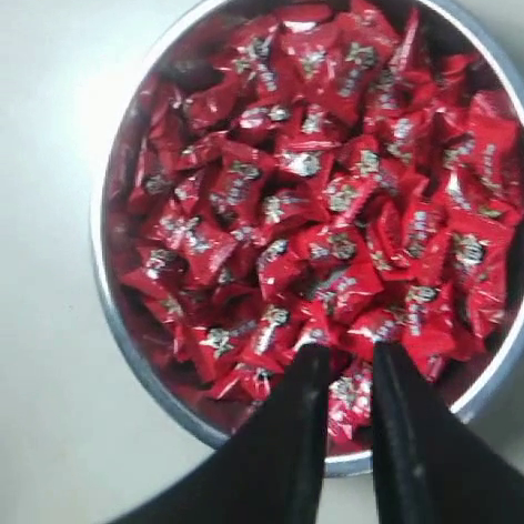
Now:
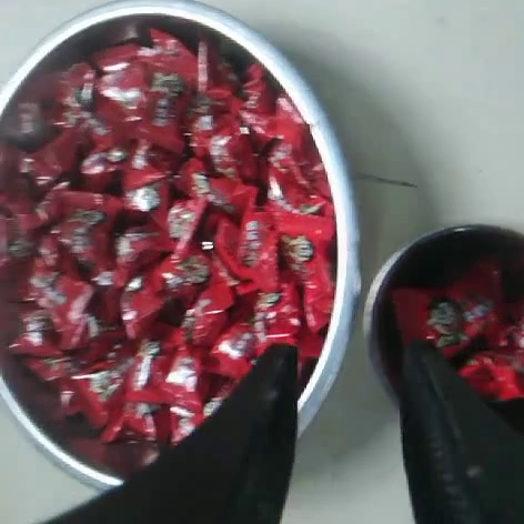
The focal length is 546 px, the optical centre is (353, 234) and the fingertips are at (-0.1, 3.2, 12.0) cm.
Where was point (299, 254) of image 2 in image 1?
[466, 255]
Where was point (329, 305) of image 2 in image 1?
[497, 316]
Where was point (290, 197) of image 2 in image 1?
[469, 195]
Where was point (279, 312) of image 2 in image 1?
[433, 308]
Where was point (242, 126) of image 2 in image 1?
[431, 113]
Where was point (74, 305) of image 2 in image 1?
[213, 255]
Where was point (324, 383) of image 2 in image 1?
[487, 391]
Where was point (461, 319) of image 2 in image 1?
out of view
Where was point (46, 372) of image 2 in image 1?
[162, 313]
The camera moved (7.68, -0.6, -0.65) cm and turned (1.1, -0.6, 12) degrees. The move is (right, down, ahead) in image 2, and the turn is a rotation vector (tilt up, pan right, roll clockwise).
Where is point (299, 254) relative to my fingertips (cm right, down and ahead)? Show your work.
Match in image 1: (466, 255)
Lens distortion: small
Corrected for the turn = (466, 255) rotated by (-1.1, 0.6, -12) degrees = (475, 241)
Parallax in x = 475 - 299 = 176 px
Pixels from centre = 475 - 353 = 122 px
Depth = (focal length * move right - pixels from centre * move ahead) / parallax = (546 * 7.68 - 122 * (-0.65)) / 176 = (4193.28 - (-79.3)) / 176 = 4272.58 / 176 = 24.3 cm
Right of the camera = (x - centre x) * depth / focal length = (299 - 353) * 24.3 / 546 = -2.4 cm
Down from the camera = (y - centre y) * depth / focal length = (254 - 234) * 24.3 / 546 = 0.9 cm
From the fingertips = (right, down, depth) - fingertips = (-2.4, 0.9, 24.3) - (-0.1, 3.2, 12.0) = (-2.3, -2.3, 12.3) cm
Would the fingertips close on that exact spot? no
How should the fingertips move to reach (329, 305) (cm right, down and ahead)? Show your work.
Match in image 1: (497, 316)
Lens distortion: small
Corrected for the turn = (497, 316) rotated by (-1.1, 0.6, -12) degrees = (519, 294)
Parallax in x = 519 - 329 = 190 px
Pixels from centre = 519 - 353 = 166 px
Depth = (focal length * move right - pixels from centre * move ahead) / parallax = (546 * 7.68 - 166 * (-0.65)) / 190 = (4193.28 - (-107.9)) / 190 = 4301.18 / 190 = 22.6 cm
Right of the camera = (x - centre x) * depth / focal length = (329 - 353) * 22.6 / 546 = -1.0 cm
Down from the camera = (y - centre y) * depth / focal length = (305 - 234) * 22.6 / 546 = 2.9 cm
From the fingertips = (right, down, depth) - fingertips = (-1.0, 2.9, 22.6) - (-0.1, 3.2, 12.0) = (-0.9, -0.3, 10.6) cm
Would the fingertips close on that exact spot? no
